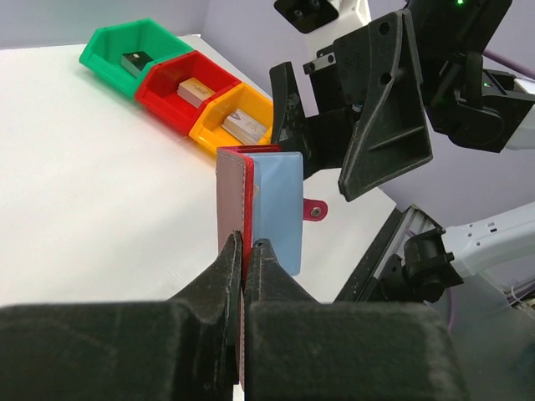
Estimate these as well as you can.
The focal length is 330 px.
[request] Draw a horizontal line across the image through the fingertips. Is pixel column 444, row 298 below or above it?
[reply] below
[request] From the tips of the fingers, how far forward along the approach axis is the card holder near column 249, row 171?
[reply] 0.010 m
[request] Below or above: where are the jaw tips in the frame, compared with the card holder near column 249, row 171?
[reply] below
